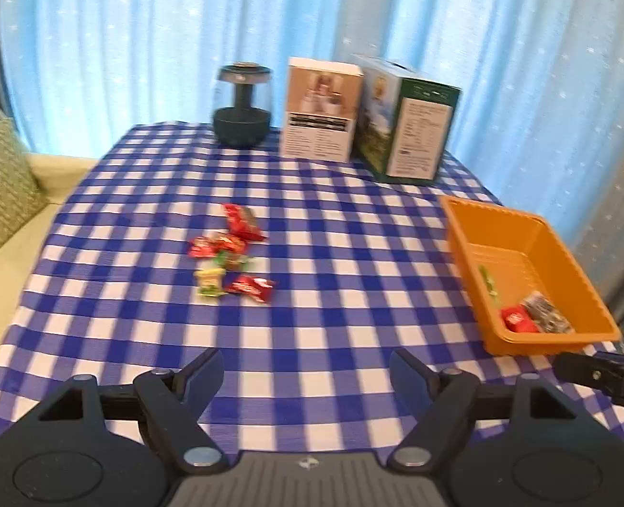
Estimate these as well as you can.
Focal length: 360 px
closer to camera (point x=298, y=433 vs the checked table @ x=317, y=233) = point x=298, y=433
the checked table @ x=317, y=233 to point x=494, y=236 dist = 29.0 cm
point x=348, y=302 to point x=340, y=336 straight line = 5.1 cm
